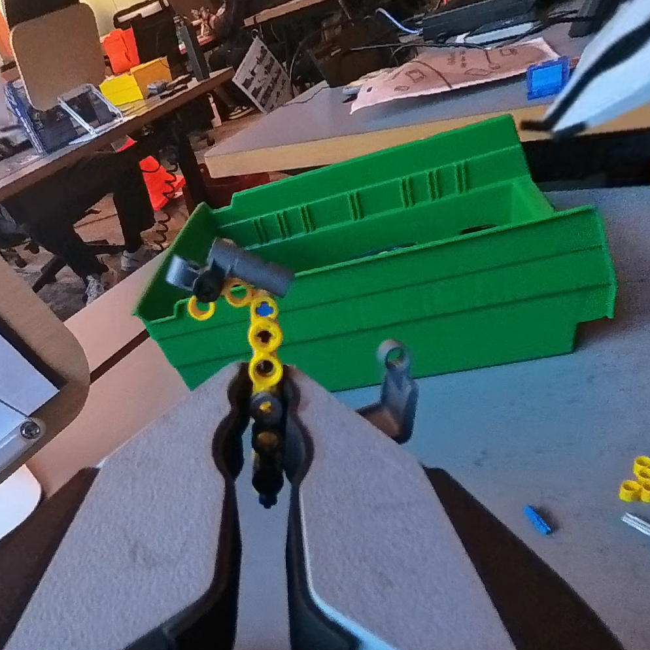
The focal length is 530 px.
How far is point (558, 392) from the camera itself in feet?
1.113

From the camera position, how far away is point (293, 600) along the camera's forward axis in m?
0.069

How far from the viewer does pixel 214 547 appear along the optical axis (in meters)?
0.073

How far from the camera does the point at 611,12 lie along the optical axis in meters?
0.718

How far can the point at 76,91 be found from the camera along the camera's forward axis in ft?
6.122

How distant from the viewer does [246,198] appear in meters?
0.518

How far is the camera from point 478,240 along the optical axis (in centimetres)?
31.8

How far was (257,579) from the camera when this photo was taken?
26.3cm

